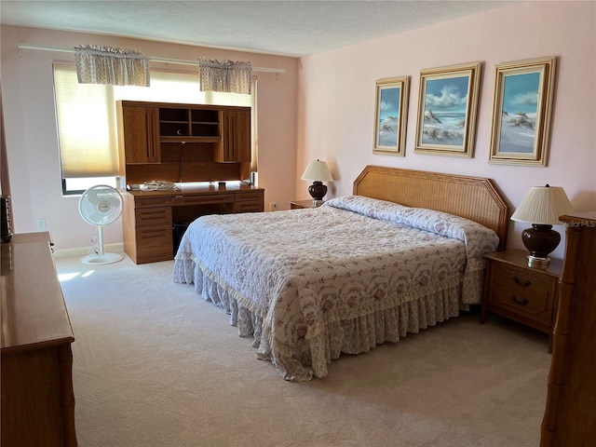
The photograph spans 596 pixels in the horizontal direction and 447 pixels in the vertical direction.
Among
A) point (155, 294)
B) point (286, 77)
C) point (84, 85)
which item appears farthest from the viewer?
point (286, 77)

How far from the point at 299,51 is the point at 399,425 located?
474 centimetres

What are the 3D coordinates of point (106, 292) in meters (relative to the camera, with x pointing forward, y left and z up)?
(4.04, 1.74, -0.63)

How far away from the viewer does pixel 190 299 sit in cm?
392

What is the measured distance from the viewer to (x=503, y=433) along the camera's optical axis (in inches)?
86.8

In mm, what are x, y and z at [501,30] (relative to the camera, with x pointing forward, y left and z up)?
(3670, -1681, 1596)

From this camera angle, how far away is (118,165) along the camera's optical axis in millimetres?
5145

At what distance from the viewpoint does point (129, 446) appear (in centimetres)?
208

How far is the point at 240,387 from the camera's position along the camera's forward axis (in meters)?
2.58

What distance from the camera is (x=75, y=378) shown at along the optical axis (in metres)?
2.63

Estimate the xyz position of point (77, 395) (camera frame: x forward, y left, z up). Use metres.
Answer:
(2.47, 1.22, -0.95)

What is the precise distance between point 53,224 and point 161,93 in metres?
1.95

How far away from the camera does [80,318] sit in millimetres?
3469

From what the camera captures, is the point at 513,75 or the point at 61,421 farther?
the point at 513,75

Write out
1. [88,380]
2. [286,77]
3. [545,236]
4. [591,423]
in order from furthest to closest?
[286,77], [545,236], [88,380], [591,423]

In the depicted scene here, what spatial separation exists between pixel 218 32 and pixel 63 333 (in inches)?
156

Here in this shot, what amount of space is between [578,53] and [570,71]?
0.41 ft

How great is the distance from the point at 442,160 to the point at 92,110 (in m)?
3.78

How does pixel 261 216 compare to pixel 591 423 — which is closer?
pixel 591 423

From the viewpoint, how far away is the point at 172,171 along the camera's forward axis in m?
5.57

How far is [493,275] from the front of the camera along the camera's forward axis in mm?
3408

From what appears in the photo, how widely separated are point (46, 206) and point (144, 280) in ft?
5.16

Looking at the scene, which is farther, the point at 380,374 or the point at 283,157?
the point at 283,157
